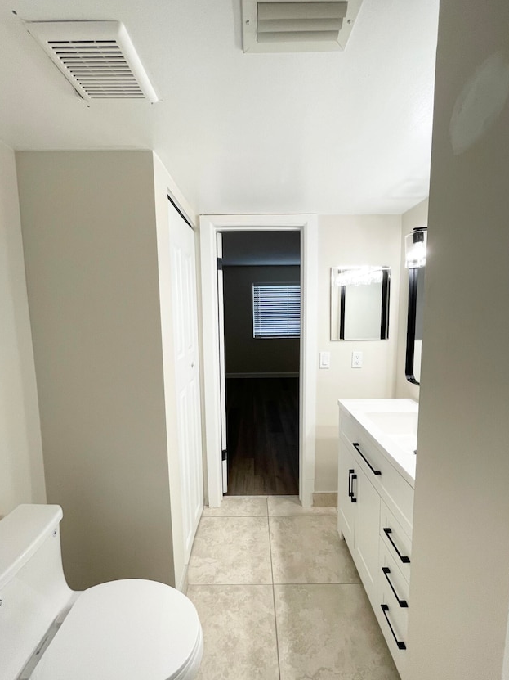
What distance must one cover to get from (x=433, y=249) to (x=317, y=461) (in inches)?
77.6

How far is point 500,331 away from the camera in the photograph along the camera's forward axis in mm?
531

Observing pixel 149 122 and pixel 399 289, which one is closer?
pixel 149 122

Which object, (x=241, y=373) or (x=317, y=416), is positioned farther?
(x=241, y=373)

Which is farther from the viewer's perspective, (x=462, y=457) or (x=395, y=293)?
(x=395, y=293)

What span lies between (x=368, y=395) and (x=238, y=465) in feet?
4.68

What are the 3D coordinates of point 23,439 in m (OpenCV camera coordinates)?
(-0.95, 0.41, 1.30)

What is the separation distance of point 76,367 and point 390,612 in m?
1.66

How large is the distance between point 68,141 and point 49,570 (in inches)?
61.4

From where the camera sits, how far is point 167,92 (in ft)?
3.00

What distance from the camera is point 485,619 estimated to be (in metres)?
0.56

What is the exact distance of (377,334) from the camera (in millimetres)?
2281

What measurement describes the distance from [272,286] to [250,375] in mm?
1802

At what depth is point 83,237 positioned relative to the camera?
1306 millimetres

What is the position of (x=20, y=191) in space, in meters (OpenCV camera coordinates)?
(-0.94, -0.59, 1.27)

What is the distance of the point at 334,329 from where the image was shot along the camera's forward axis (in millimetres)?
2284

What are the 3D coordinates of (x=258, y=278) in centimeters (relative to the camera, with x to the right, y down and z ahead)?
(8, -117, 612)

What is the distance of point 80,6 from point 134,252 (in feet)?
2.47

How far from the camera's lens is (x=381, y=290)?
225 cm

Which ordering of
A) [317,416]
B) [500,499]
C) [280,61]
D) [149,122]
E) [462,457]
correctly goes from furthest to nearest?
[317,416]
[149,122]
[280,61]
[462,457]
[500,499]

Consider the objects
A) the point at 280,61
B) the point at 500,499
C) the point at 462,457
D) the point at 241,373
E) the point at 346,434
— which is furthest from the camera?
the point at 241,373

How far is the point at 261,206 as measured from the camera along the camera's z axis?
2040 mm

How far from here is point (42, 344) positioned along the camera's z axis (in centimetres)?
134
